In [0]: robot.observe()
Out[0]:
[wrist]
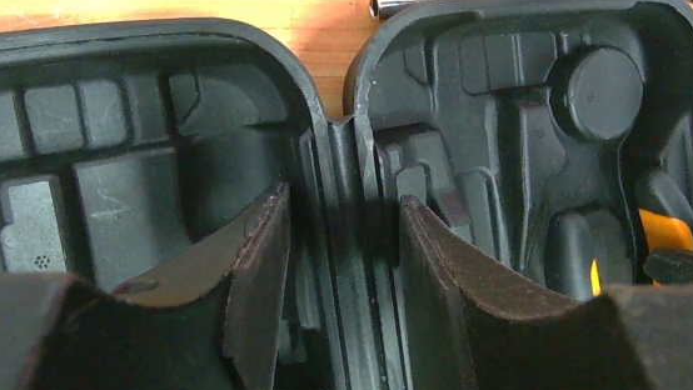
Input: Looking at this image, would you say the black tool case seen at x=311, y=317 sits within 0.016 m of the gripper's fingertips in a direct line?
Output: Nope.
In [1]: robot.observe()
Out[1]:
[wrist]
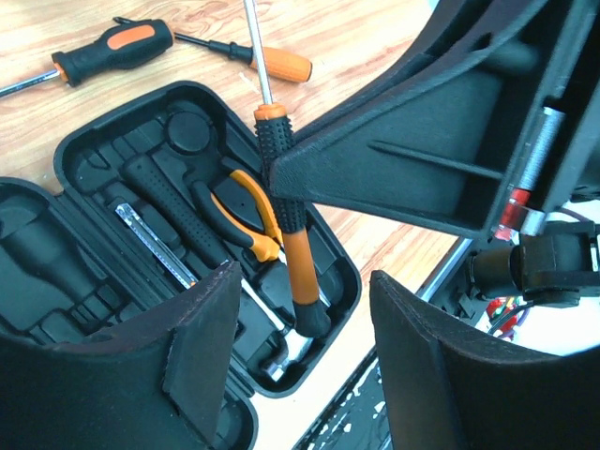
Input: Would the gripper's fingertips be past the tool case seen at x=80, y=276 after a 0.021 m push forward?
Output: Nope.
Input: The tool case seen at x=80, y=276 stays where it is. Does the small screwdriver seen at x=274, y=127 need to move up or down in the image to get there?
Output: Down.
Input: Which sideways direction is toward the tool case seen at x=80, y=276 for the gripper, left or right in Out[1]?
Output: Left.
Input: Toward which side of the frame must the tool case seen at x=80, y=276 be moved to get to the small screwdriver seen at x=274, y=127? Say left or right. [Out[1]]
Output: Right.
